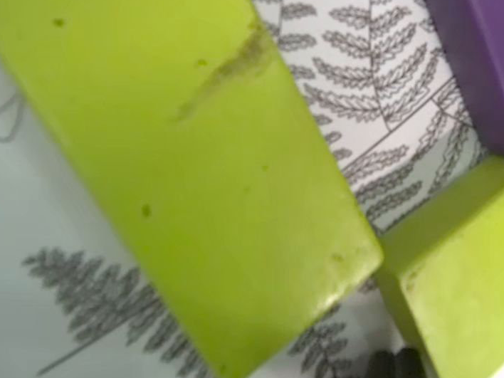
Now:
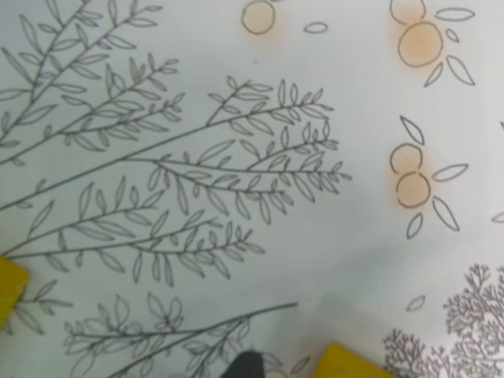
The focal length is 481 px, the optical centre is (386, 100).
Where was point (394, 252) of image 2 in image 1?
out of view
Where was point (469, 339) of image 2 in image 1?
out of view
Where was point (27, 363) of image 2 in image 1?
out of view
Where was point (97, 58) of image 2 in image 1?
out of view
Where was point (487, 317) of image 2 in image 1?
out of view
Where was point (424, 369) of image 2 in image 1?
out of view
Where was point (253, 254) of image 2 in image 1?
out of view
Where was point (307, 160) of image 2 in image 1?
out of view
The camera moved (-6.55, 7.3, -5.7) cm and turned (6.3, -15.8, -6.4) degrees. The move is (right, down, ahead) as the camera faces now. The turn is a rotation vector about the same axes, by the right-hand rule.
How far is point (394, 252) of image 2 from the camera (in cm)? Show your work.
In image 1: out of view, so can't triangulate
Estimated depth ≈ 12.8 cm
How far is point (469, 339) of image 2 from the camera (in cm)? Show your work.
In image 1: out of view, so can't triangulate
Estimated depth ≈ 13.2 cm
